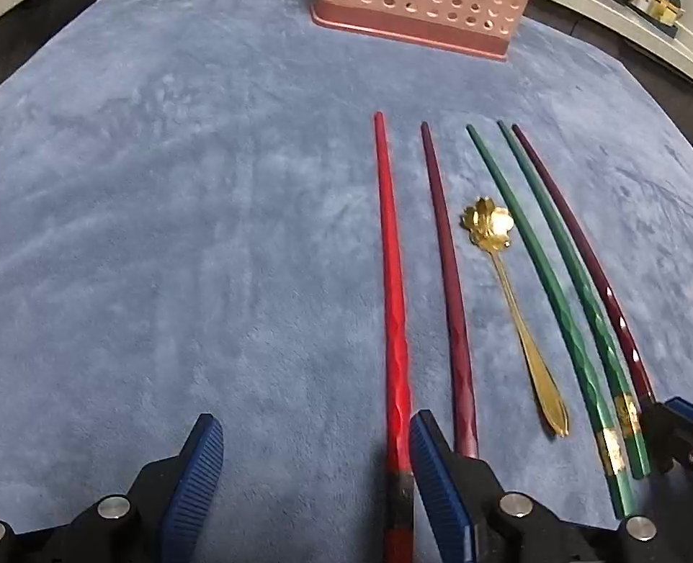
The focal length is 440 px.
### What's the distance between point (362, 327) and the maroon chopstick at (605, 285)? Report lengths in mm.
142

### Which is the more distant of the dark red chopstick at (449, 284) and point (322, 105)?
point (322, 105)

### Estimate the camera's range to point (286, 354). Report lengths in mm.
156

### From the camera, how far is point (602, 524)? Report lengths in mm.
137

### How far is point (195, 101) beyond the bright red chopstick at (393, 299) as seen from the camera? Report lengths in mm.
57

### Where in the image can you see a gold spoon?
(511, 291)

